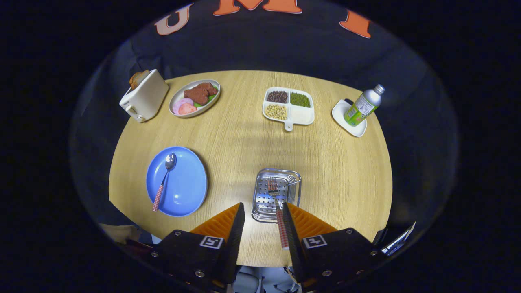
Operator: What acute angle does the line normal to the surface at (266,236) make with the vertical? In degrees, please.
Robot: 0°
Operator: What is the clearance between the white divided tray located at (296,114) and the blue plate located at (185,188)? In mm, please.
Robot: 221 mm
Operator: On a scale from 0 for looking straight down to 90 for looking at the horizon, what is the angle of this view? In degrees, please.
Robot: 24°
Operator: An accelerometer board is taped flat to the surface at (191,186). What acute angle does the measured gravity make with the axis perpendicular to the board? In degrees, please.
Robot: 6°
